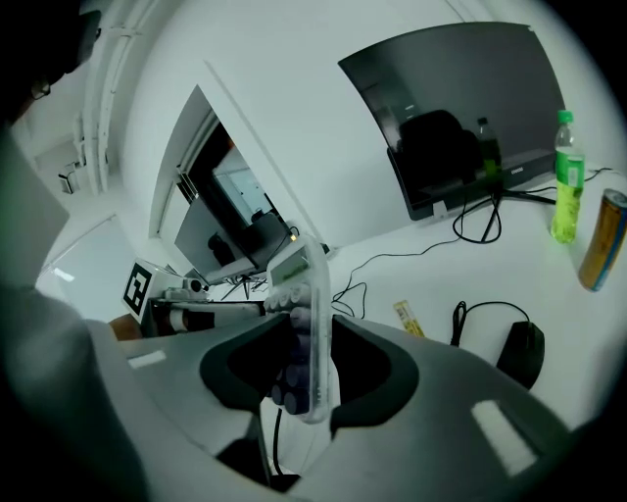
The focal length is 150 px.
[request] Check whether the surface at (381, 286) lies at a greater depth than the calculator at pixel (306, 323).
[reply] yes
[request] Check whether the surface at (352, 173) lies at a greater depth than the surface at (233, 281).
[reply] no
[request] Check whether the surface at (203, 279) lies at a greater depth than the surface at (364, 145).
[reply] yes
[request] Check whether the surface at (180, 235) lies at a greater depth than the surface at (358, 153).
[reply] yes
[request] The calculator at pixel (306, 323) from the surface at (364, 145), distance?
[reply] 537 millimeters
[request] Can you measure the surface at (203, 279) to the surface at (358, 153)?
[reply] 1549 millimeters
